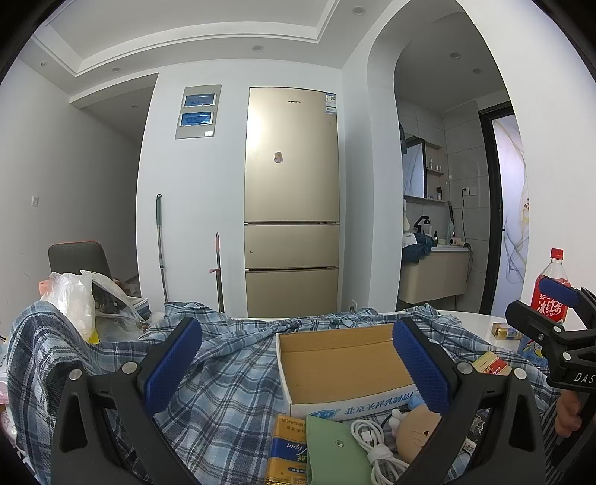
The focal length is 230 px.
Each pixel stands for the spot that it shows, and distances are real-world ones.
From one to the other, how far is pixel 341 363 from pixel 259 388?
0.145 metres

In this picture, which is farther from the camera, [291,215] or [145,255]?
[145,255]

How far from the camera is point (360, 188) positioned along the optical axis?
5.075 ft

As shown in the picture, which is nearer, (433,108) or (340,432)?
(340,432)

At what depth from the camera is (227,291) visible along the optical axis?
5.519 feet

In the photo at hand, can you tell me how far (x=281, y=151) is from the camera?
1.150m

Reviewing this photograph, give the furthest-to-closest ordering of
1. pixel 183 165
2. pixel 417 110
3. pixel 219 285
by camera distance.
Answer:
pixel 417 110 > pixel 183 165 > pixel 219 285

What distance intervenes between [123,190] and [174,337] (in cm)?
375.6

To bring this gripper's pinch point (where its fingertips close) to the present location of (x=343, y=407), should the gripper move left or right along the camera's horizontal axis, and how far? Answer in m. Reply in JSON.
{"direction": "right", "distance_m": 0.051}

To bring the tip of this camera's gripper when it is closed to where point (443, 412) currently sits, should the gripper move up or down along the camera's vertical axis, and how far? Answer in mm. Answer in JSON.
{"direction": "down", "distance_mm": 21}

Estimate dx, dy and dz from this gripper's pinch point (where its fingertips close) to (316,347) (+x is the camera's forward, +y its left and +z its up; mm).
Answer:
(257, -33, -137)

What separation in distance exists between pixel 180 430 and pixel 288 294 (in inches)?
42.44

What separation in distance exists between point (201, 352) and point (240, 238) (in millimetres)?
1381

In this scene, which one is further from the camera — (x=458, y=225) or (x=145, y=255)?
(x=458, y=225)

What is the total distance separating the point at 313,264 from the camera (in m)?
1.262

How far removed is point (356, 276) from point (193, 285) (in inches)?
48.82

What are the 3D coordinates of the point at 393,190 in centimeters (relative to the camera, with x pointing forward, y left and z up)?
(138.3, -63.2, 40.1)

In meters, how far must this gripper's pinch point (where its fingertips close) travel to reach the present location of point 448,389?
0.093

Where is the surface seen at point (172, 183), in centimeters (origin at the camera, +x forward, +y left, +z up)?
(150.9, 95.9, 52.2)

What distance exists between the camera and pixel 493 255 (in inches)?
58.24

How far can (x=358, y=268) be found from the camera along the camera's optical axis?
1.600m

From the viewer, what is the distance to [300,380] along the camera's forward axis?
0.986 ft

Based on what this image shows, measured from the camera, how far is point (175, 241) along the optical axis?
1567 mm

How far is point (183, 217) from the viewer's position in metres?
1.557

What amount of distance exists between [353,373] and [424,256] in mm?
1397

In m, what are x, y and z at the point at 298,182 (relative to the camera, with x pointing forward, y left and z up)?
(1.189, -0.002, 0.369)

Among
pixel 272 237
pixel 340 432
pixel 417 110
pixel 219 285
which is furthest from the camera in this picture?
pixel 417 110
